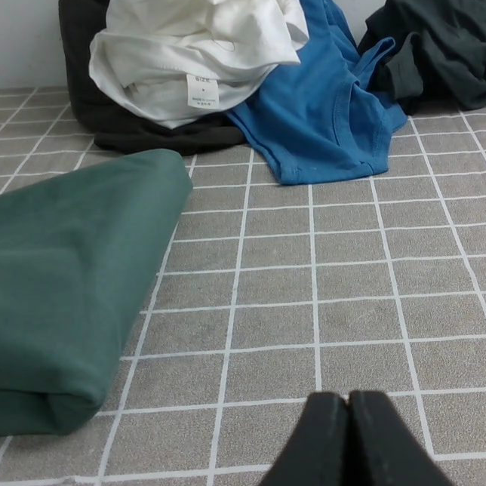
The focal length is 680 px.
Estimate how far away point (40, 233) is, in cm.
39.2
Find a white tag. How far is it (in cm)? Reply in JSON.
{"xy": [202, 86], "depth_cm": 56.6}
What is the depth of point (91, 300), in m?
0.336
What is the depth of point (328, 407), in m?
0.106
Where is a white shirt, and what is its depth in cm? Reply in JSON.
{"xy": [216, 29], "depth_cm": 57.8}
